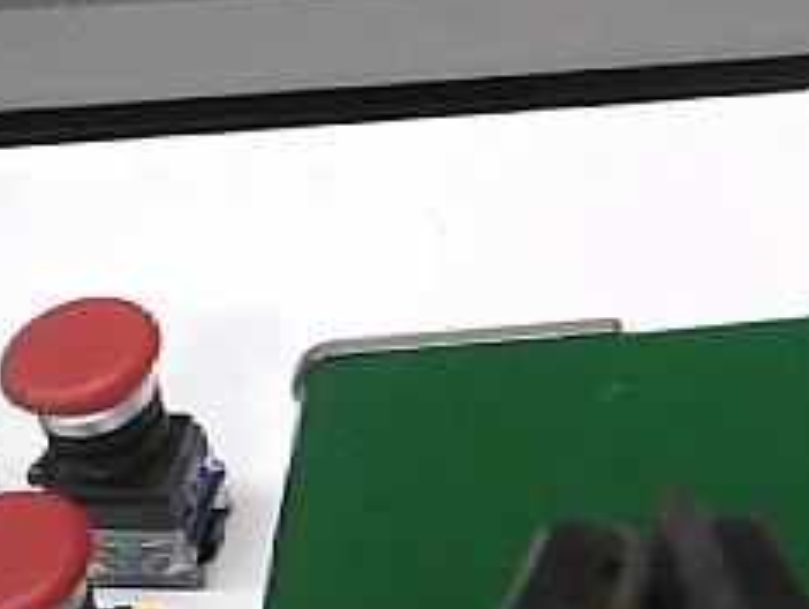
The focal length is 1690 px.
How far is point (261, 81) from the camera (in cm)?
60.0
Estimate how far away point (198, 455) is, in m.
0.443
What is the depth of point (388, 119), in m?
0.607
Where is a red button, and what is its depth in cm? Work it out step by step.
Position in the image: (81, 354)
Opposite edges: (5, 358), (157, 358)
Size in pixels = 157 - 5 = 152 px
Physical size ≈ 3.6 cm
Distance from the camera = focal length * physical size / size in pixels = 1690 * 3.6 / 152 = 40.0 cm
